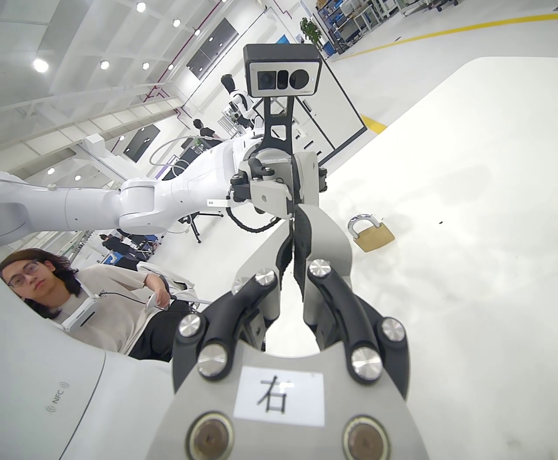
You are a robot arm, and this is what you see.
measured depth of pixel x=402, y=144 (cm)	38
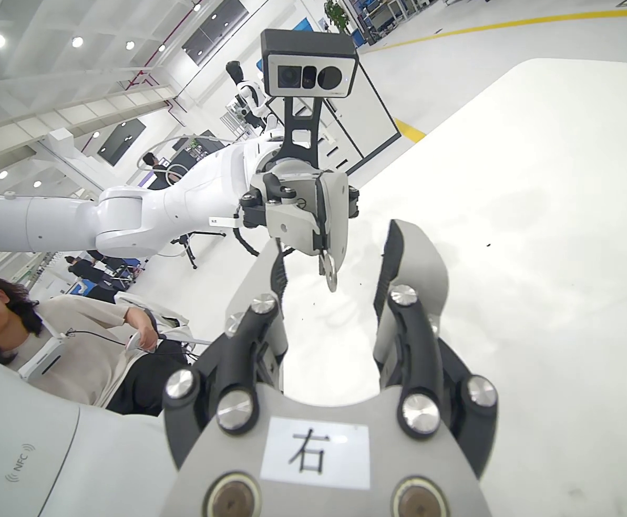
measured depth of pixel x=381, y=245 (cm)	37
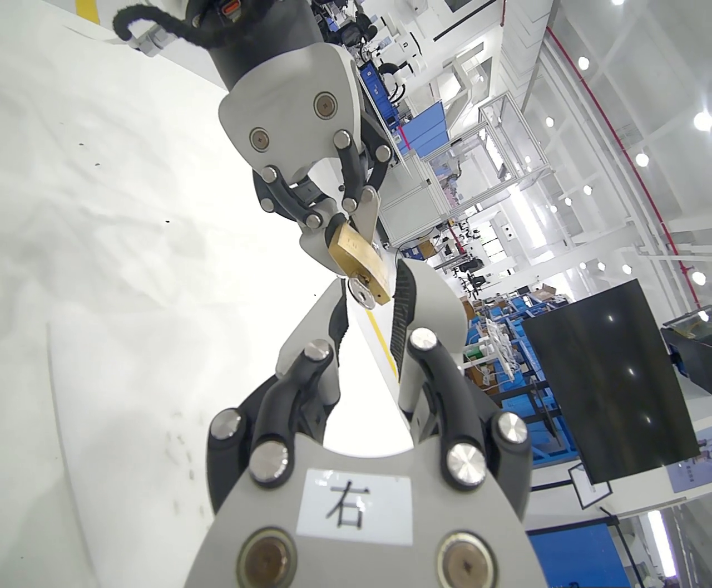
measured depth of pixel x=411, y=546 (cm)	5
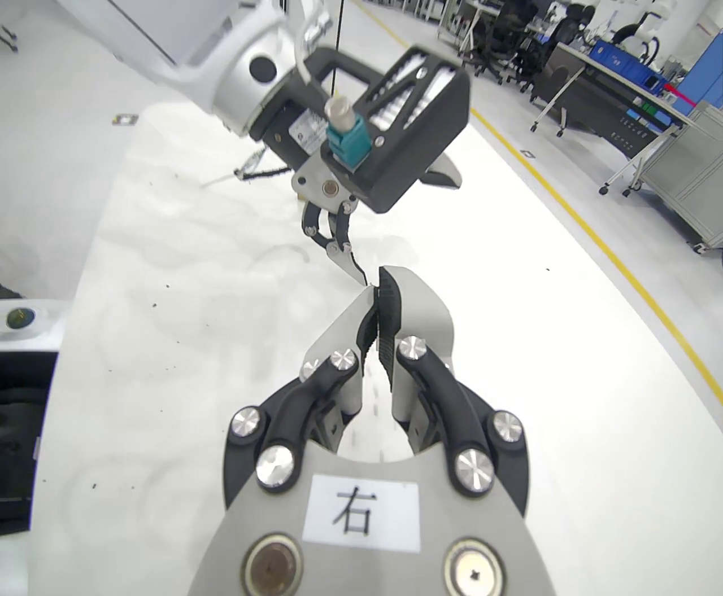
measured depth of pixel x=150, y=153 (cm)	35
